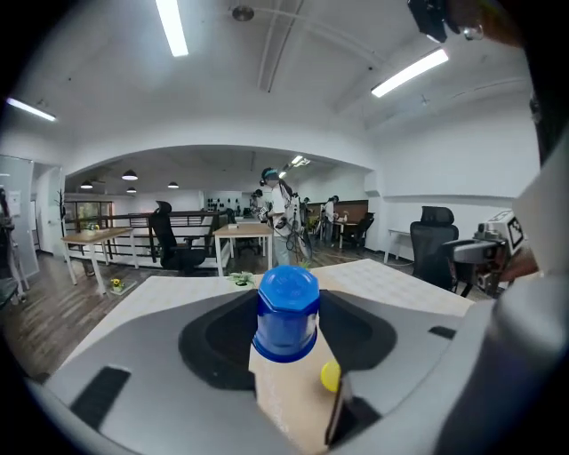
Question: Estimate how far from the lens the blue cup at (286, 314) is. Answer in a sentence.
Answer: The distance from the camera to the blue cup at (286, 314) is 8 cm.

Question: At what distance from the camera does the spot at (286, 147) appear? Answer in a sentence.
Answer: The spot at (286, 147) has a depth from the camera of 222 cm.

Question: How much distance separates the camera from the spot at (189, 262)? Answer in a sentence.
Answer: From the lens, the spot at (189, 262) is about 141 cm away.

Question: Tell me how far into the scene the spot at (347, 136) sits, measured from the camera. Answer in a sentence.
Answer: The range from the camera to the spot at (347, 136) is 256 cm.

